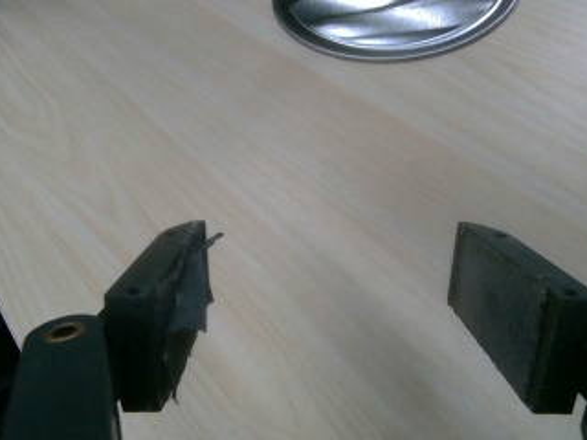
I'm trying to figure out if the spot at pixel x=342, y=121 or the spot at pixel x=409, y=325 is closer to the camera. Which?
Answer: spot at pixel x=409, y=325
I'm trying to figure out if the spot at pixel x=296, y=30 or the spot at pixel x=345, y=189 is closer to the camera. Which?
Answer: spot at pixel x=345, y=189
I'm trying to figure out if the spot at pixel x=283, y=268 or the spot at pixel x=70, y=44 is closer to the camera. Which?
Answer: spot at pixel x=283, y=268
Looking at this photo, what's the depth of the spot at pixel x=88, y=246? (Unit: centimeters) Just the number.
Answer: 18.9
